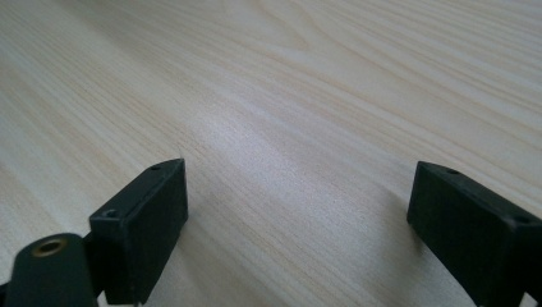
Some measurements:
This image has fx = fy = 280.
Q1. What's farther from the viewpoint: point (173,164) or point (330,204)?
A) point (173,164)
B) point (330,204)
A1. B

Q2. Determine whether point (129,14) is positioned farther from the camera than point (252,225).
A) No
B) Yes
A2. B

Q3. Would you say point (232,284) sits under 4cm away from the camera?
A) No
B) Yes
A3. A

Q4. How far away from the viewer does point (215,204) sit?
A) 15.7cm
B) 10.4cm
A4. B

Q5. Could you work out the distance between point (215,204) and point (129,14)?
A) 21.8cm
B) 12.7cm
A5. B

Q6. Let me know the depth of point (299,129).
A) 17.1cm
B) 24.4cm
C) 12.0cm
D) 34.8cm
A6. C

